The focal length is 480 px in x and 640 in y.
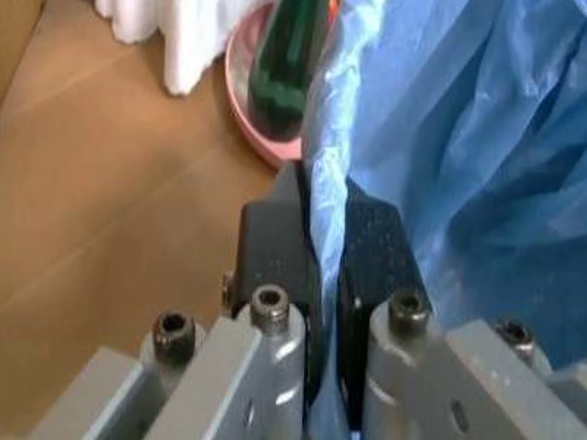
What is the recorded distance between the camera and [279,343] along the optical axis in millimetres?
87

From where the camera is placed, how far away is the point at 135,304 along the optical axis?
1.357 ft

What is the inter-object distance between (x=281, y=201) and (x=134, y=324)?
33.0 cm

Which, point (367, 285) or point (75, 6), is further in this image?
point (75, 6)

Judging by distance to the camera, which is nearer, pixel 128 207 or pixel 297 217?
pixel 297 217

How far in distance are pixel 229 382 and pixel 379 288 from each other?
0.038m

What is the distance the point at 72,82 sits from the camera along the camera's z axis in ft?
1.624

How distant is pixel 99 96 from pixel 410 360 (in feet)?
1.590

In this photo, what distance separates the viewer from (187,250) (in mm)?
443

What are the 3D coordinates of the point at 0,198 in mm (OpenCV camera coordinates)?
(-274, -15, 429)

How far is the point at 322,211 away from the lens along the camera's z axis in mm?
103

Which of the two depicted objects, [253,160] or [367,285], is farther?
[253,160]

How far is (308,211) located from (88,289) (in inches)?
14.10

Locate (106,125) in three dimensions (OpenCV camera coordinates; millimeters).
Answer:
(-195, -74, 482)

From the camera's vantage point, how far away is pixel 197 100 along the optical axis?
0.517m

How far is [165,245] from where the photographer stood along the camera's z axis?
44.1cm

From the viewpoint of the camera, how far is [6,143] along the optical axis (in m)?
0.453

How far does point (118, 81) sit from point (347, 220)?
462mm

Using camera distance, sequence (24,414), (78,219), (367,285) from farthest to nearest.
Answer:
(78,219) → (24,414) → (367,285)

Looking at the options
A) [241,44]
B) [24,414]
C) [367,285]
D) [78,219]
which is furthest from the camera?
[241,44]

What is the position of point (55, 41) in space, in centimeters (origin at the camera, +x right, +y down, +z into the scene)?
(-26.9, -15.0, 51.3)

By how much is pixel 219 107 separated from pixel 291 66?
4.12 inches

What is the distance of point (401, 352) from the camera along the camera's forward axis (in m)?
0.087
